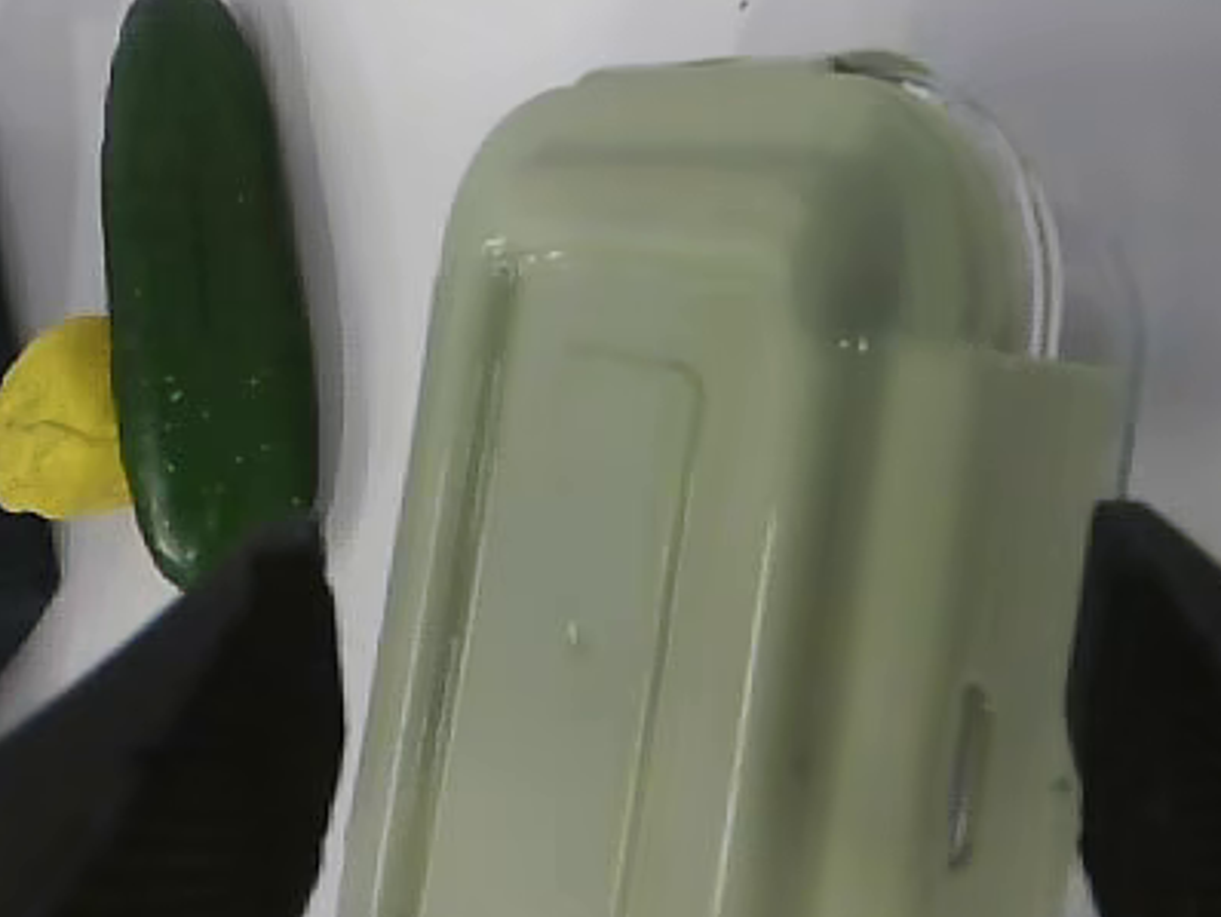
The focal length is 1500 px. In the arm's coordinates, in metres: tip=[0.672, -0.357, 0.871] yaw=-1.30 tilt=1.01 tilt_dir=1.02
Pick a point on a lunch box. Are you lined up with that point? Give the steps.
Lunch box: at (734, 596)
Going straight down, the gripper lands at: (997, 619)
Error right in the image ≈ -0.024 m
Error up in the image ≈ 0.003 m
Image right, in the arm's axes = (cos(yaw), sin(yaw)) = (cos(-1.30), sin(-1.30)) = (0.267, -0.964)
Image up, in the arm's axes = (-sin(yaw), cos(yaw)) = (0.964, 0.267)
Move = error right · image right + error up · image up = -0.024 · (0.267, -0.964) + 0.003 · (0.964, 0.267) = (-0.004, 0.024) m
New position = tip + move = (0.672, -0.357) + (-0.004, 0.024) = (0.668, -0.333) m
Distance to move = √((-0.004)² + 0.024²) = 0.024 m
Lined up (within 0.02 m)? 0.024 ≥ 0.02, so no
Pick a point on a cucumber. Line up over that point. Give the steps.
Cucumber: at (207, 320)
Going straight down, the gripper lands at: (997, 619)
Error right in the image ≈ -0.232 m
Error up in the image ≈ 0.075 m
Image right, in the arm's axes = (cos(yaw), sin(yaw)) = (cos(-1.30), sin(-1.30)) = (0.267, -0.964)
Image up, in the arm's axes = (-sin(yaw), cos(yaw)) = (0.964, 0.267)
Move = error right · image right + error up · image up = -0.232 · (0.267, -0.964) + 0.075 · (0.964, 0.267) = (0.010, 0.244) m
New position = tip + move = (0.672, -0.357) + (0.010, 0.244) = (0.682, -0.113) m
Distance to move = √(0.010² + 0.244²) = 0.244 m
Already lined up (within 0.02 m)? 0.244 ≥ 0.02, so no
